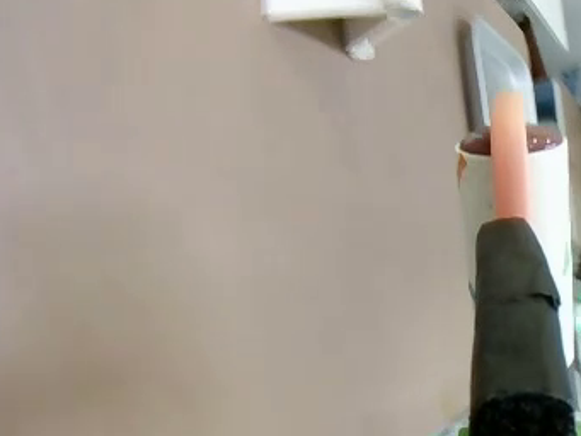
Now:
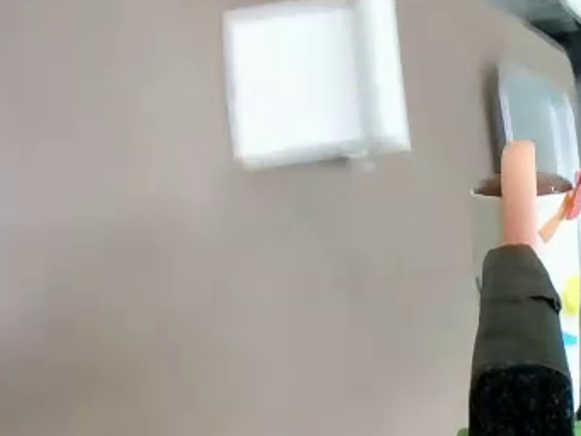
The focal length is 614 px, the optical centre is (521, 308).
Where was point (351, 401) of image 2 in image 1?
[346, 273]
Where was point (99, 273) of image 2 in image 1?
[138, 64]
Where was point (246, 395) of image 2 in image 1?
[253, 230]
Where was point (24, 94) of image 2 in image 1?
out of view
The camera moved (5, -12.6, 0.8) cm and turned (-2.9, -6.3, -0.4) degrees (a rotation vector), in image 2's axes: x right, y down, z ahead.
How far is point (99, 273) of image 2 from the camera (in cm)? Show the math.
Match in image 1: (138, 64)
Lens distortion: too large to triangulate
Depth by eye ~ 27.0 cm
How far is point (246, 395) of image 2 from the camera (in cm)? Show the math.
Match in image 1: (253, 230)
Lens distortion: too large to triangulate
Depth by eye ~ 36.8 cm
